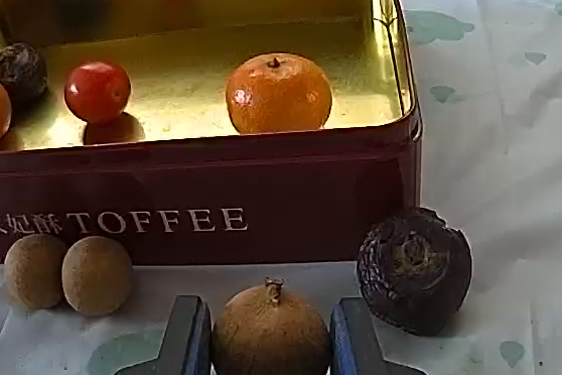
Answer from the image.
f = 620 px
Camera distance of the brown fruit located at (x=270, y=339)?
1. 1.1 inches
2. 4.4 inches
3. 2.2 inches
2. 4.4 inches
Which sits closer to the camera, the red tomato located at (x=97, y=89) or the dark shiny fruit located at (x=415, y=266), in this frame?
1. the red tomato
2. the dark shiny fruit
2. the dark shiny fruit
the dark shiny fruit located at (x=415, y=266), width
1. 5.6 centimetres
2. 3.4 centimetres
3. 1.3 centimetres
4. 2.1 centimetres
2. 3.4 centimetres
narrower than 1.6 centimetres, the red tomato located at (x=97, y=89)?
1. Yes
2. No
2. No
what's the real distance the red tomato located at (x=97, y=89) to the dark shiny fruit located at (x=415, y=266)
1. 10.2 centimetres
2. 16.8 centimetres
2. 16.8 centimetres
